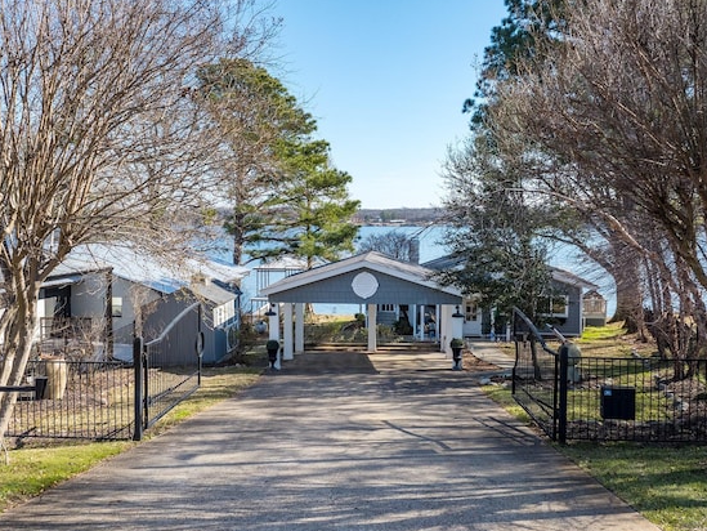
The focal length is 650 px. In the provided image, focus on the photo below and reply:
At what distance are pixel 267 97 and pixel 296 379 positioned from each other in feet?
21.8

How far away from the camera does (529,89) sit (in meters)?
8.92

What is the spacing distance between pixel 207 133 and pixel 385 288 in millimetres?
9620

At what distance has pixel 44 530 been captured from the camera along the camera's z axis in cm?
538

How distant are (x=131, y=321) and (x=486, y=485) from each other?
1375cm

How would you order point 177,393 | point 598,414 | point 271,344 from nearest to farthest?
point 598,414, point 177,393, point 271,344

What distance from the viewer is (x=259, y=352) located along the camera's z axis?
20237 millimetres

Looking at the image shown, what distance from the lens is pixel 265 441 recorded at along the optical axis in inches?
336

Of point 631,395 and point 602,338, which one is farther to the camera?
point 602,338

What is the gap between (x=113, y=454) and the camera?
778 centimetres

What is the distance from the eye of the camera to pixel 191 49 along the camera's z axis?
7.53 metres

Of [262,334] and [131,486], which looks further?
[262,334]

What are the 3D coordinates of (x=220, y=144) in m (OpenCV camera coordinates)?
(-1.72, -1.56, 8.52)

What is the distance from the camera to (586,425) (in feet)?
30.6

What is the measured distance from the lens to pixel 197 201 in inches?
350

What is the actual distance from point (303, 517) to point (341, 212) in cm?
2142

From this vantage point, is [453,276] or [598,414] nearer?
[598,414]

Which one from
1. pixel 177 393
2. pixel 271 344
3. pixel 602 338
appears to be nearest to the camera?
pixel 177 393

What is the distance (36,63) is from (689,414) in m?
9.88

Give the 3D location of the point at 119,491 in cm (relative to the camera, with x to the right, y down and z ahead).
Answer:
(-226, 218, 636)

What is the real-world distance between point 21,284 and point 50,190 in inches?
48.1

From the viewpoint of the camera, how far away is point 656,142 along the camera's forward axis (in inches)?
251

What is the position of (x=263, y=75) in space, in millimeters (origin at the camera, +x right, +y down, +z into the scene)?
(-1361, -2872, 9926)
